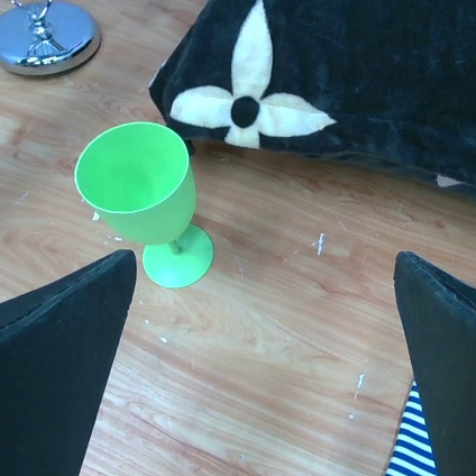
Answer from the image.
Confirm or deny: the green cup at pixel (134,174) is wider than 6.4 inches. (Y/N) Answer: N
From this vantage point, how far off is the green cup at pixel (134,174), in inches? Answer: about 14.5 inches
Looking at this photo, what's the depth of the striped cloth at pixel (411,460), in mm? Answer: about 366 millimetres
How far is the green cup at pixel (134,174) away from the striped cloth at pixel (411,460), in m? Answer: about 0.337 metres
